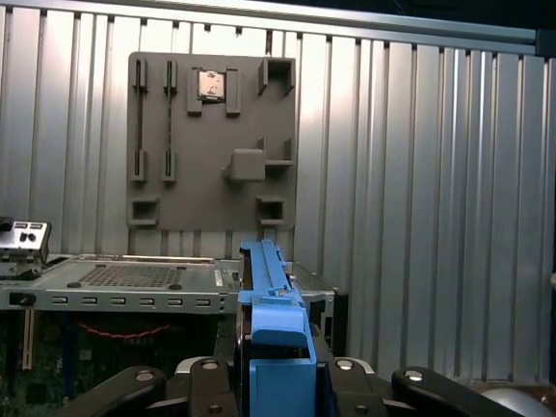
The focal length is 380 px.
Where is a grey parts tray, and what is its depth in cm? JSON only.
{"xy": [212, 143], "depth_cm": 47.0}
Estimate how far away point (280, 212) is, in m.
0.447
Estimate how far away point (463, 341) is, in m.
0.515
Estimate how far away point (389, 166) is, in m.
0.509
